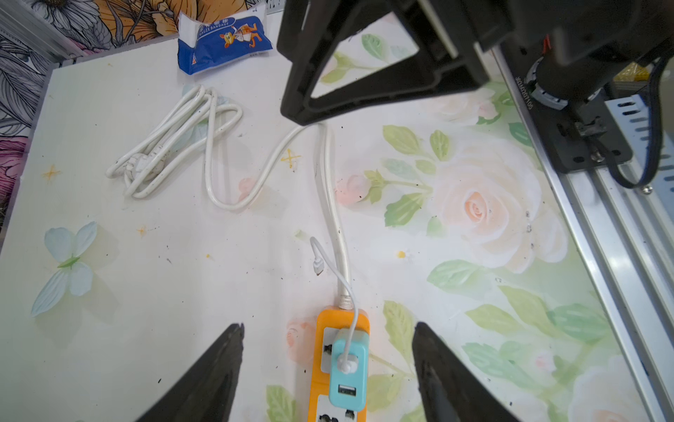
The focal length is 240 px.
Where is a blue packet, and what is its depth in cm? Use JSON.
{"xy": [211, 44], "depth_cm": 35.2}
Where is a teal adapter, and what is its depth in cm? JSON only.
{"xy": [347, 394], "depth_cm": 16.4}
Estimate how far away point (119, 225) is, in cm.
31.9
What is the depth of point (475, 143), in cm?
28.3
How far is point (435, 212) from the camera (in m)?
0.266
